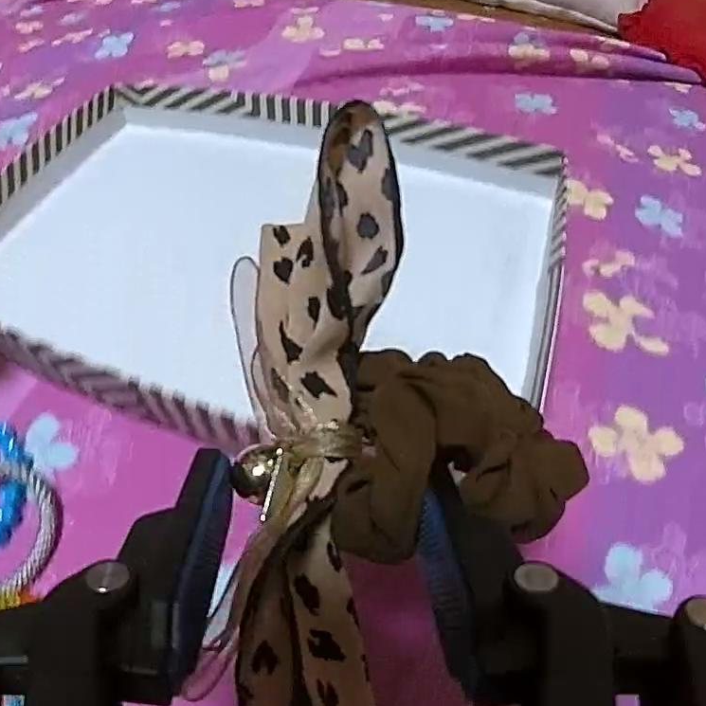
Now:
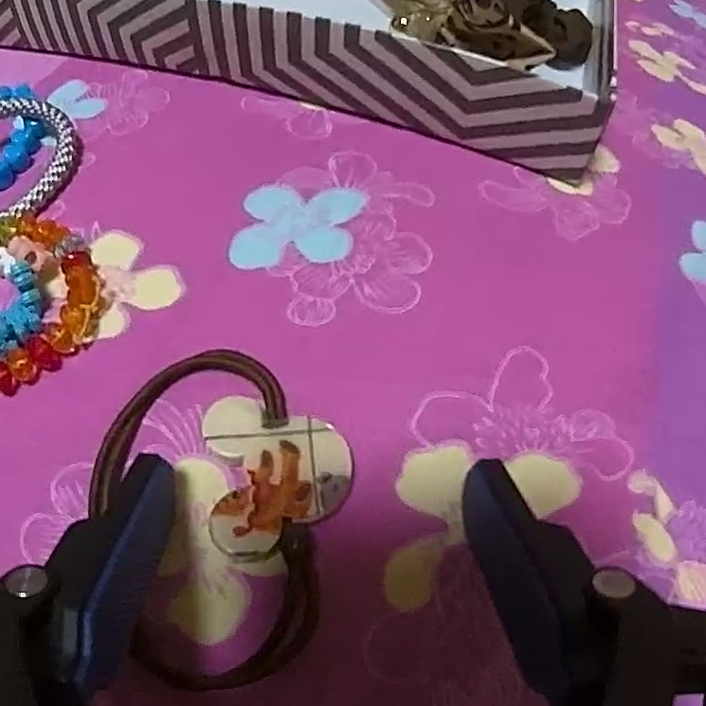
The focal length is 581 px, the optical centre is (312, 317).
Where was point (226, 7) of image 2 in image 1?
[167, 396]
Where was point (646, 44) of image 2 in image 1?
[602, 294]
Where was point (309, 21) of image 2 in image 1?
[241, 423]
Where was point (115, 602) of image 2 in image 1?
on the gripper
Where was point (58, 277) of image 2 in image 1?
hidden
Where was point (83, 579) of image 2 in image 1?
on the gripper
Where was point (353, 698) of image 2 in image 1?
out of view
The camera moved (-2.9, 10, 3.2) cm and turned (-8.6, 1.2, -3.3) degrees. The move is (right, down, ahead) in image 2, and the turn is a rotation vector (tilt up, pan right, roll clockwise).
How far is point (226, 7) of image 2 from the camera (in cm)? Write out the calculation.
Match in image 1: (167, 396)
Lens distortion: too large to triangulate
Estimated depth ≈ 17.6 cm
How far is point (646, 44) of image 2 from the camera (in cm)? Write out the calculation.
Match in image 1: (602, 294)
Lens distortion: too large to triangulate
Estimated depth ≈ 24.8 cm
